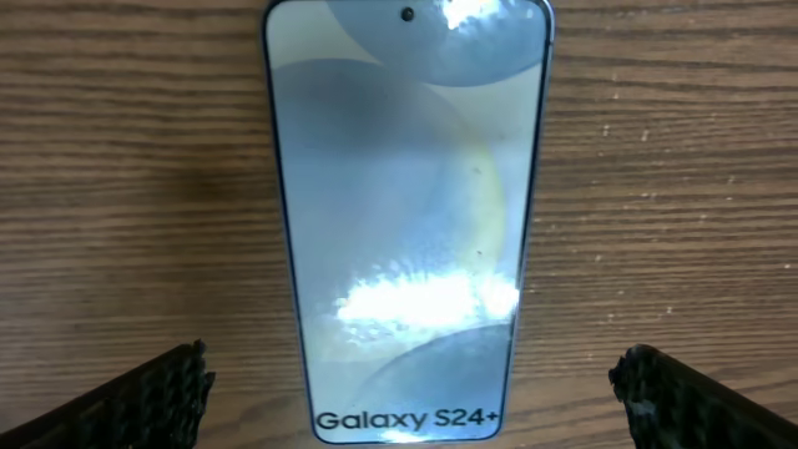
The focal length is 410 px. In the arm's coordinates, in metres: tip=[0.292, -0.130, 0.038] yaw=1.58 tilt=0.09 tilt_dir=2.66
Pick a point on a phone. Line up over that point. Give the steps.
Phone: pixel (408, 79)
Going straight down, the gripper lands at: (391, 282)
Offset right in the picture ≈ 0.005 m
Offset up in the picture ≈ 0.063 m
Picture right, in the arm's axes = (cos(yaw), sin(yaw)) = (cos(1.58), sin(1.58)) = (-0.009, 1.000)
Picture up, in the arm's axes = (-sin(yaw), cos(yaw)) = (-1.000, -0.009)
Move = offset right × picture right + offset up × picture up = 0.005 × (-0.009, 1.000) + 0.063 × (-1.000, -0.009) = (-0.063, 0.004) m
Goal = tip + move = (0.292, -0.130) + (-0.063, 0.004) = (0.229, -0.126) m
Distance to move = √((-0.063)² + 0.004²) = 0.063 m
Lined up before moving (within 0.02 m)? 0.063 ≥ 0.02, so no
